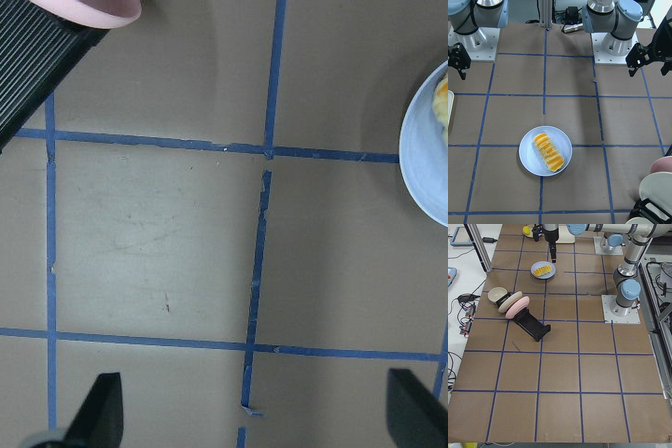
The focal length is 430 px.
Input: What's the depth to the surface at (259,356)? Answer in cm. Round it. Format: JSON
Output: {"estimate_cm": 53}
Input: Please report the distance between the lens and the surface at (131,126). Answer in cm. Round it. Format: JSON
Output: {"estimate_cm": 47}
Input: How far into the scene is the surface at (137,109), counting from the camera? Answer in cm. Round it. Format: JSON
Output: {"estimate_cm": 47}
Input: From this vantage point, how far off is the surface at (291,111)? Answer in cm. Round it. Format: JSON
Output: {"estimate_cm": 47}
